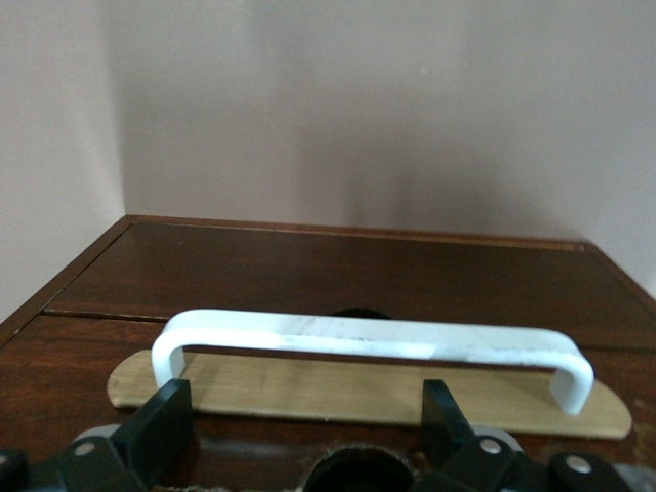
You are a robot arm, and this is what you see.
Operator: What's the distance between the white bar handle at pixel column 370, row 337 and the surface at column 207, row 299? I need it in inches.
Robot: Approx. 4.2in
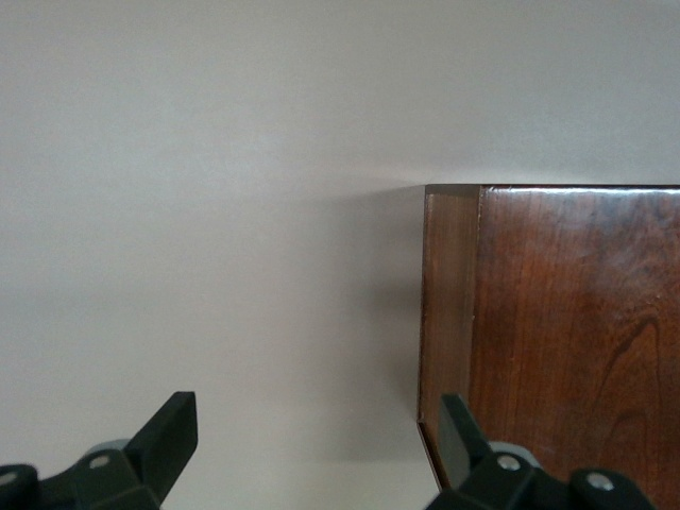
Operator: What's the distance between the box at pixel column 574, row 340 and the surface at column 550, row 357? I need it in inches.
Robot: Approx. 1.0in
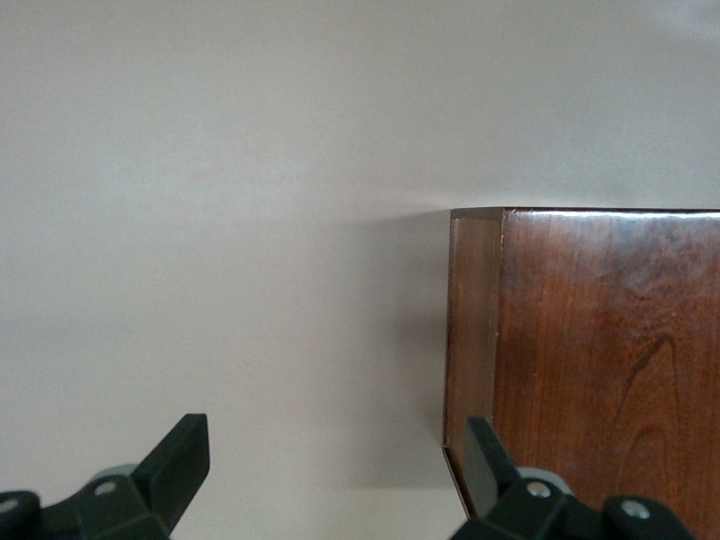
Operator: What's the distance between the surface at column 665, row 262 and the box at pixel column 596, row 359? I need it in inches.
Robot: Approx. 4.2in
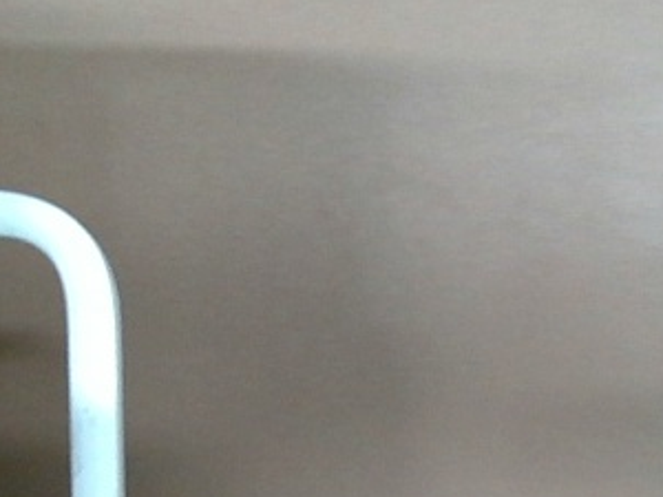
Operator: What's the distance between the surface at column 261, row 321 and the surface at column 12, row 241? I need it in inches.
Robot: Approx. 3.3in
